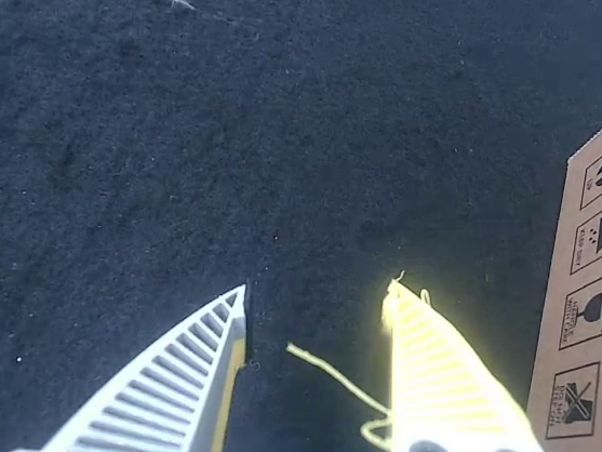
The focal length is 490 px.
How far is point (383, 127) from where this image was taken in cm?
22.9

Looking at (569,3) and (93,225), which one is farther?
(569,3)

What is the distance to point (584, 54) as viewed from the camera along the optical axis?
0.274 metres

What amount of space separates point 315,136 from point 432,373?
0.463 feet

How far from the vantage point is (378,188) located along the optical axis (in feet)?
0.700

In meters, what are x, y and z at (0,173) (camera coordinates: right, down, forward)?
(-0.114, -0.020, 0.189)

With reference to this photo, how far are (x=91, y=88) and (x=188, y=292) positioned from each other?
10.2 centimetres

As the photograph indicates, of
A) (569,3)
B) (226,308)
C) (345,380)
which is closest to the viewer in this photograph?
(226,308)

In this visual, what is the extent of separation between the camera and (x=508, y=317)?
0.196m

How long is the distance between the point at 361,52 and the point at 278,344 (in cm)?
15.3

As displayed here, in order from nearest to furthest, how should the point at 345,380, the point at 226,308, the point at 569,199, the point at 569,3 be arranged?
the point at 226,308 < the point at 345,380 < the point at 569,199 < the point at 569,3

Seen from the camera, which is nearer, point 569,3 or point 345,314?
point 345,314

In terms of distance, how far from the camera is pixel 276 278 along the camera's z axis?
0.615 ft

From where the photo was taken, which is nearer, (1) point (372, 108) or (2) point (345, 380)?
(2) point (345, 380)

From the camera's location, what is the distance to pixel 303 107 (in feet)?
0.743

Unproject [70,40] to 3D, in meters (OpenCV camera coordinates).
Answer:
(-0.103, -0.083, 0.222)

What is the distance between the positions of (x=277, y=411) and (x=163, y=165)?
0.106 meters

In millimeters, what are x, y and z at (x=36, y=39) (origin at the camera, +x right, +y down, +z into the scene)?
(-117, -82, 219)

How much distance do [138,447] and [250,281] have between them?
106 millimetres

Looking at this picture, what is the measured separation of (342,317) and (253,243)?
1.75 inches

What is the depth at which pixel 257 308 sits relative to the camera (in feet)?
0.595

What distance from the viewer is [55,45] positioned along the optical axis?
0.219m

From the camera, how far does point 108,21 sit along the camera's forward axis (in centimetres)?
23.0
